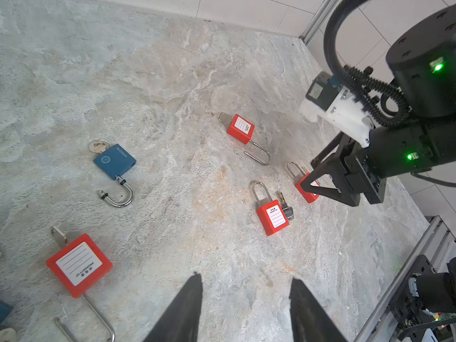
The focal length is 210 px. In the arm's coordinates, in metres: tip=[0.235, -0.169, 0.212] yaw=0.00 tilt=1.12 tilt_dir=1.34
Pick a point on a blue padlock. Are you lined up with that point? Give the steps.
Blue padlock: pixel (115, 161)
Going straight down, the gripper lands at: (165, 308)
Error right in the picture: about -0.098 m
Error up in the picture: about 0.154 m
Picture right, in the arm's axes = (cos(yaw), sin(yaw)) = (cos(0.00), sin(0.00)) = (1.000, 0.000)
Picture up, in the arm's axes = (-sin(yaw), cos(yaw)) = (0.000, 1.000)
Move = error right * picture right + error up * picture up = -0.098 * (1.000, 0.000) + 0.154 * (0.000, 1.000) = (-0.098, 0.154) m
New position = tip + move = (0.235, -0.169) + (-0.098, 0.154) = (0.137, -0.015) m
Length of the move = sqrt((-0.098)^2 + 0.154^2) = 0.183 m
Lined up (within 0.02 m)? 0.183 >= 0.02, so no
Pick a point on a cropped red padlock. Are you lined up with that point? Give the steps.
Cropped red padlock: pixel (239, 128)
Going straight down, the gripper lands at: (165, 308)
Error right in the picture: about 0.079 m
Error up in the picture: about 0.273 m
Picture right, in the arm's axes = (cos(yaw), sin(yaw)) = (cos(0.00), sin(0.00)) = (1.000, 0.000)
Picture up, in the arm's axes = (-sin(yaw), cos(yaw)) = (0.000, 1.000)
Move = error right * picture right + error up * picture up = 0.079 * (1.000, 0.000) + 0.273 * (0.000, 1.000) = (0.079, 0.273) m
New position = tip + move = (0.235, -0.169) + (0.079, 0.273) = (0.314, 0.104) m
Length of the move = sqrt(0.079^2 + 0.273^2) = 0.284 m
Lined up (within 0.02 m)? 0.284 >= 0.02, so no
